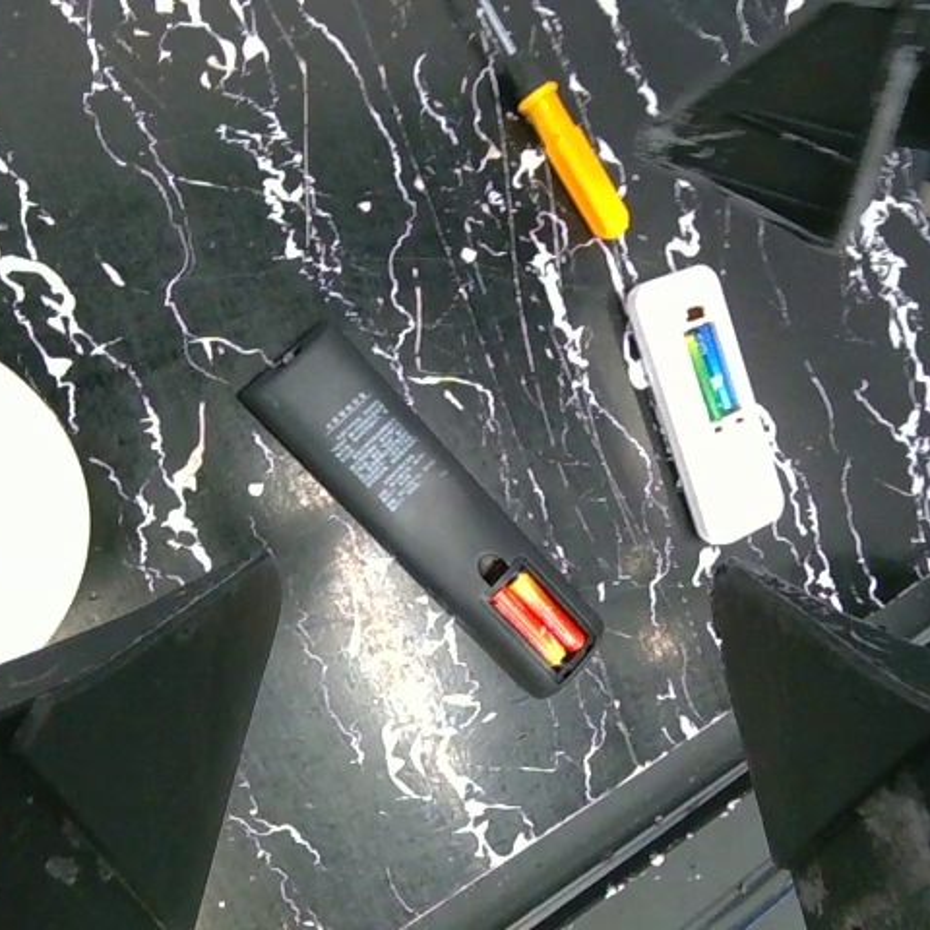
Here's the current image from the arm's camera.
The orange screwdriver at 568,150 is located 25 cm from the end effector's fingertips.
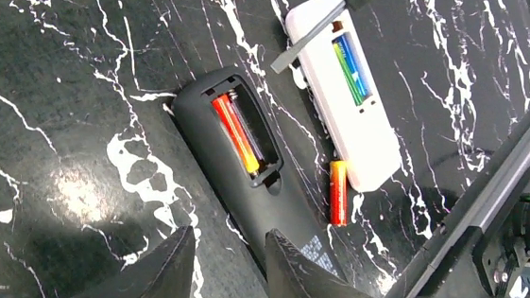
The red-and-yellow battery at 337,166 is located 13 cm from the end effector's fingertips.
